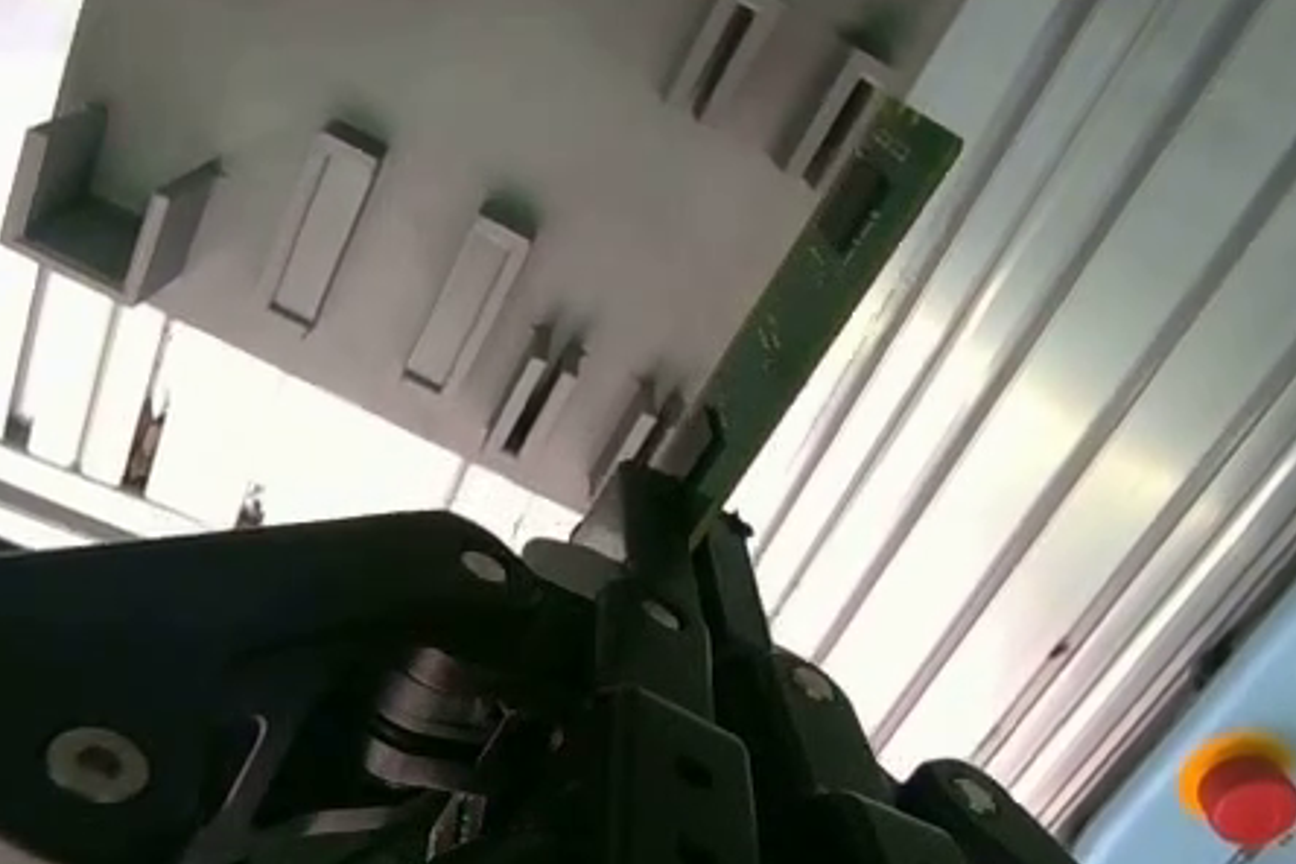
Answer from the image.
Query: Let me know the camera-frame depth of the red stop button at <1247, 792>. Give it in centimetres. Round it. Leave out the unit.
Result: 37
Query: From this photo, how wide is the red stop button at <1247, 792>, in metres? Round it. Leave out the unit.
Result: 0.03
